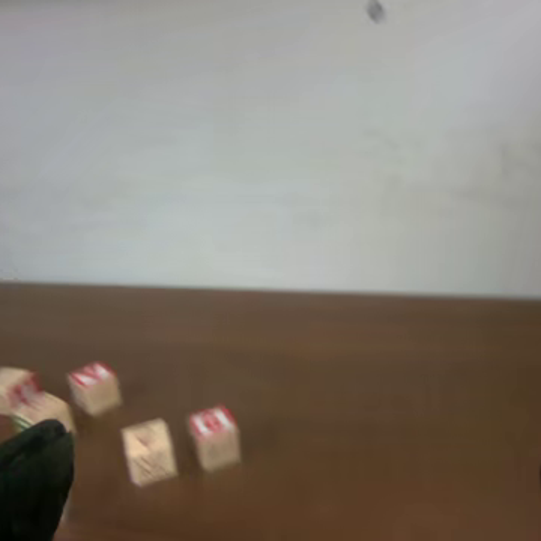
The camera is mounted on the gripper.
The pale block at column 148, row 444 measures 3.0 centimetres across.
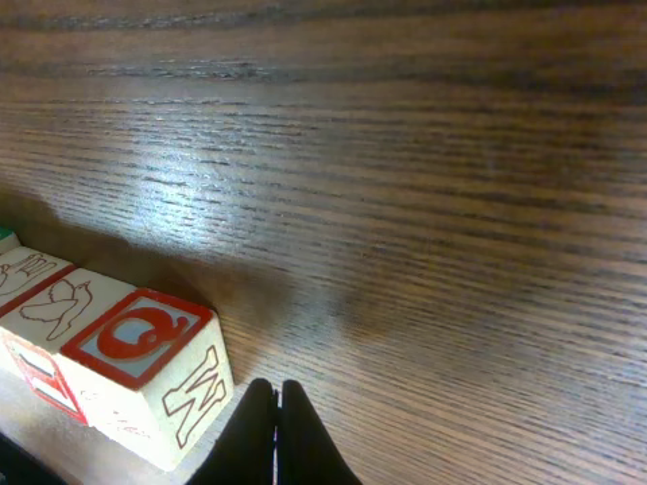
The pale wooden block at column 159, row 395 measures 4.1 centimetres across.
